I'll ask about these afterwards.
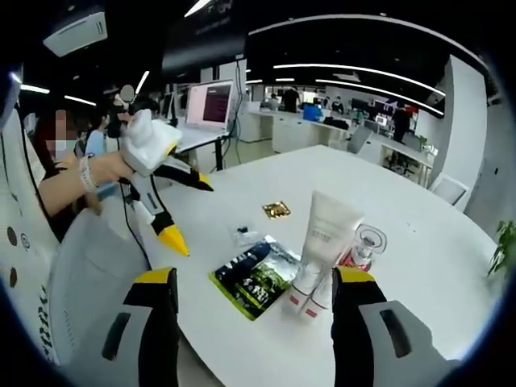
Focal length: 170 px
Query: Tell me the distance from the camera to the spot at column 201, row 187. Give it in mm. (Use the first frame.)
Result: It's about 331 mm away.
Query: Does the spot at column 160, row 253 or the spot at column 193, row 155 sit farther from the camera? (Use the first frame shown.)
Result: The spot at column 193, row 155, I'd say.
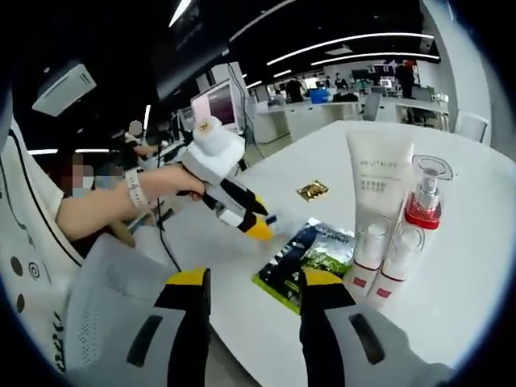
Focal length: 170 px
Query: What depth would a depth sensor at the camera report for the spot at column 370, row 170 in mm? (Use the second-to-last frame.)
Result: The spot at column 370, row 170 sits about 777 mm away.
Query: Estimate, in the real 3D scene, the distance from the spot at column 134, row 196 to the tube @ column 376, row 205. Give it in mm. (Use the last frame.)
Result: It comes to 279 mm.
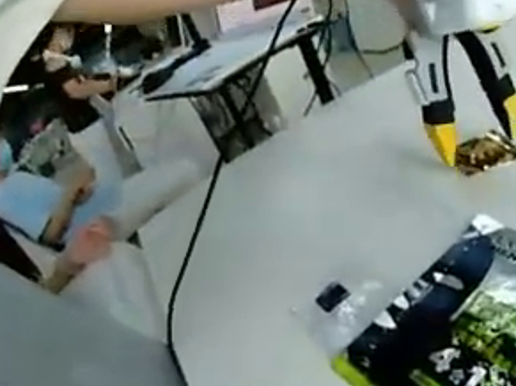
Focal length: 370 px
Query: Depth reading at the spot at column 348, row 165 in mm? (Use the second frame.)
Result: Roughly 453 mm from the viewpoint.
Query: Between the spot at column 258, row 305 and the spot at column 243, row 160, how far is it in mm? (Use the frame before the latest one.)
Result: My estimate is 782 mm.
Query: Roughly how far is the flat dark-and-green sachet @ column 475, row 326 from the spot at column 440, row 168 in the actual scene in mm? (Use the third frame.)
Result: I'd say 185 mm.
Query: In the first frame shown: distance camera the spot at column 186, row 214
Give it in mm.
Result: Close to 432 mm.
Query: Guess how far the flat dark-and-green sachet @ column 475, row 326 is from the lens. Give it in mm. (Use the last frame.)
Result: About 179 mm from the camera.
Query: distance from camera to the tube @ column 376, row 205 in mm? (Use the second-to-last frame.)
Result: I'd estimate 123 mm.
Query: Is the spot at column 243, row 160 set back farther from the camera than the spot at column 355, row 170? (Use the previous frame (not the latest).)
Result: yes
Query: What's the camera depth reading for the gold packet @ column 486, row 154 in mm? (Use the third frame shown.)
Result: 310 mm or so.
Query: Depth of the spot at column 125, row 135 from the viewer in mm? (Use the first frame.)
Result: I'd say 165 mm.
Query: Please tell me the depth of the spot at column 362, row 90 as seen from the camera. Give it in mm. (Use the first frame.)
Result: About 3584 mm.
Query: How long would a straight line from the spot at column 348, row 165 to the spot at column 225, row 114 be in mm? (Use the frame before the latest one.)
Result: Estimated: 524 mm.
